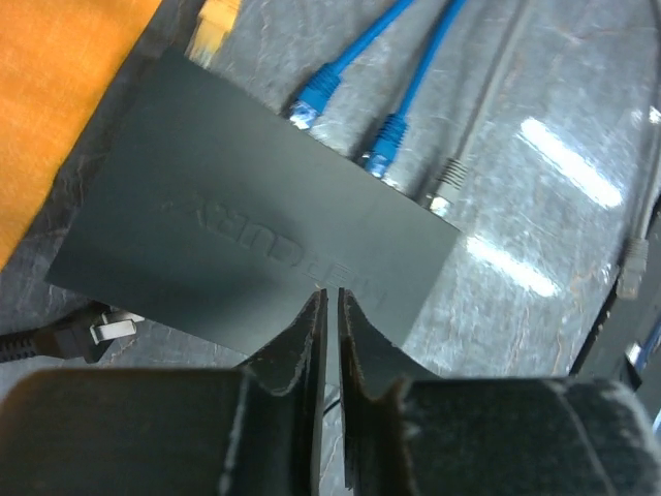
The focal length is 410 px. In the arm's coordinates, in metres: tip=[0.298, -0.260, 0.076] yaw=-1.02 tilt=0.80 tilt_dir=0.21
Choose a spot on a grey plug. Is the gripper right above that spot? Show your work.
Grey plug: pixel (444, 188)
Where the gripper would land: (306, 279)
Error right in the picture ≈ 0.078 m
Error up in the picture ≈ 0.041 m
Picture right, in the arm's axes = (cos(yaw), sin(yaw)) = (cos(-1.02), sin(-1.02)) = (0.523, -0.852)
Picture up, in the arm's axes = (-sin(yaw), cos(yaw)) = (0.852, 0.523)
Move = error right × picture right + error up × picture up = 0.078 × (0.523, -0.852) + 0.041 × (0.852, 0.523) = (0.076, -0.045) m
New position = tip + move = (0.298, -0.260) + (0.076, -0.045) = (0.374, -0.305) m
Distance to move = √(0.076² + (-0.045)²) = 0.088 m
Lined up (within 0.02 m)? 0.088 ≥ 0.02, so no
